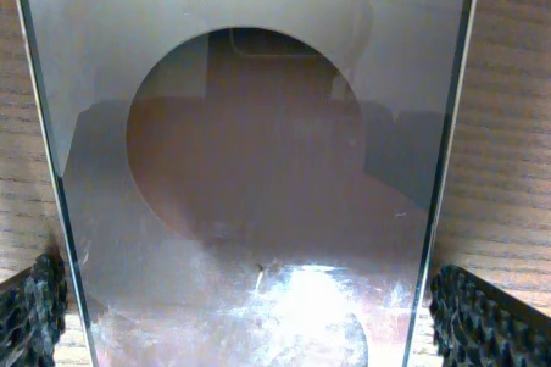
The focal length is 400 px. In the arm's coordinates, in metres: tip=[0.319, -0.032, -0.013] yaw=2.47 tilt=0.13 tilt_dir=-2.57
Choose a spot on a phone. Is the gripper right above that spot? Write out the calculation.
Phone: pixel (248, 51)
Spot straight below the gripper: (254, 288)
Offset right in the image ≈ -0.001 m
Offset up in the image ≈ 0.056 m
Image right, in the arm's axes = (cos(yaw), sin(yaw)) = (cos(2.47), sin(2.47)) = (-0.783, 0.622)
Image up, in the arm's axes = (-sin(yaw), cos(yaw)) = (-0.622, -0.783)
Move = offset right * image right + offset up * image up = -0.001 * (-0.783, 0.622) + 0.056 * (-0.622, -0.783) = (-0.034, -0.044) m
Target = tip + move = (0.319, -0.032) + (-0.034, -0.044) = (0.285, -0.076) m
Distance to move = sqrt((-0.034)^2 + (-0.044)^2) = 0.056 m
Lined up (within 0.02 m)? 0.056 >= 0.02, so no
